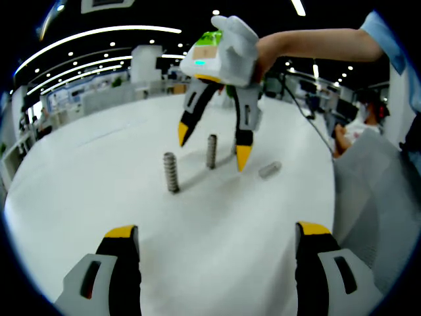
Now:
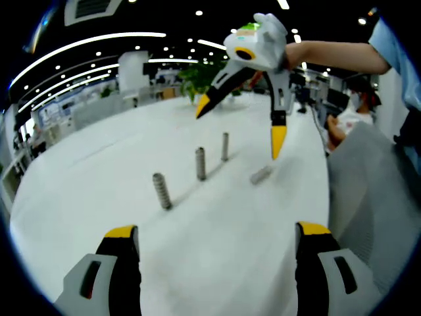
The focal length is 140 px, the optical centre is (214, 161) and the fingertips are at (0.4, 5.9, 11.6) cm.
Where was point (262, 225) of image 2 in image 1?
[268, 218]
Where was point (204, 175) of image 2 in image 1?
[213, 163]
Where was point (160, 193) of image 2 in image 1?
[169, 173]
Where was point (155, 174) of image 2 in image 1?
[167, 153]
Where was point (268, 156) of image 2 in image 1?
[276, 153]
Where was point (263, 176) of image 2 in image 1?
[271, 171]
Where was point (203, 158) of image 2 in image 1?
[215, 146]
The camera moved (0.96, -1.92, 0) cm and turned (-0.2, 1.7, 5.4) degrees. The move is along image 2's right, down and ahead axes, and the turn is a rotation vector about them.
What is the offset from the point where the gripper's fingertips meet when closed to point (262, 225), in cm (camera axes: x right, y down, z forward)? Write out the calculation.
Same point in image 1: (268, 218)
Lens distortion: too large to triangulate
Depth by eye ≈ 15.9 cm
Right of the camera ≈ 6.1 cm
Down from the camera ≈ 8.2 cm
Offset = (right, down, depth) - fingertips = (6.1, 8.2, 15.9) - (0.4, 5.9, 11.6) = (5.7, 2.3, 4.3) cm
If I closed now, would that point be between the fingertips? no
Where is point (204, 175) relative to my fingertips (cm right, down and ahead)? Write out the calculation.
Same point in image 1: (213, 163)
Lens distortion: small
Corrected for the turn = (213, 163) rotated by (0.2, -1.7, -5.4) degrees = (209, 163)
Parallax in y = 163 - 175 = -12 px
Pixels from centre = 163 - 161 = 2 px
Depth = (focal length * move down - pixels from centre * move ahead) / parallax = (140 * (-1.92) - 2 * 0) / (-12) = (-268.8 - 0) / (-12) = -268.8 / (-12) = 22.4 cm
Right of the camera = (x - centre x) * depth / focal length = (204 - 214) * 22.4 / 140 = -1.6 cm
Down from the camera = (y - centre y) * depth / focal length = (175 - 161) * 22.4 / 140 = 2.2 cm
Offset = (right, down, depth) - fingertips = (-1.6, 2.2, 22.4) - (0.4, 5.9, 11.6) = (-2.0, -3.7, 10.8) cm
If I closed now, would that point be between the fingertips? no
